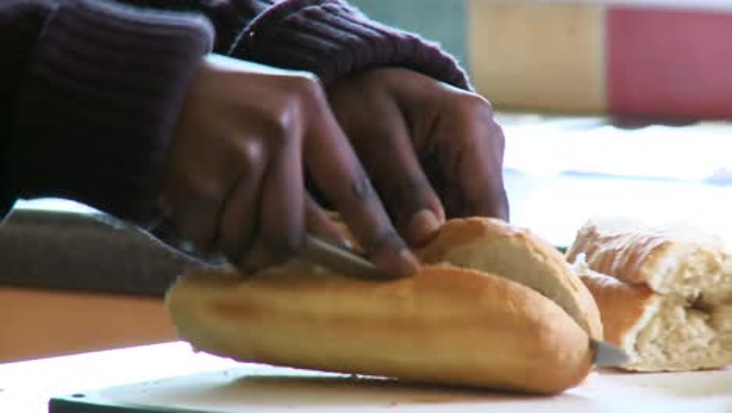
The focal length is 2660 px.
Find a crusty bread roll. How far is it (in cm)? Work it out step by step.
Position in the image: (404, 319)
Edge pixels: (169, 310), (598, 323)
Size in the image = √((598 − 169)² + (323 − 310)²) = 429 px
True size ≈ 21.1 cm
Distance from the camera = focal length × true size ÷ size in the image = 2660 × 21.1 ÷ 429 = 130.8 cm
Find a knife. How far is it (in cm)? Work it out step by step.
Position in the image: (369, 272)
Edge pixels: (304, 244), (626, 360)
Size in the image = √((626 − 304)² + (360 − 244)²) = 342 px
True size ≈ 16.9 cm
Distance from the camera = focal length × true size ÷ size in the image = 2660 × 16.9 ÷ 342 = 131.4 cm
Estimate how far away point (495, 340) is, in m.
1.291
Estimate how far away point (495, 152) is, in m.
1.460
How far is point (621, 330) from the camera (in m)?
1.457
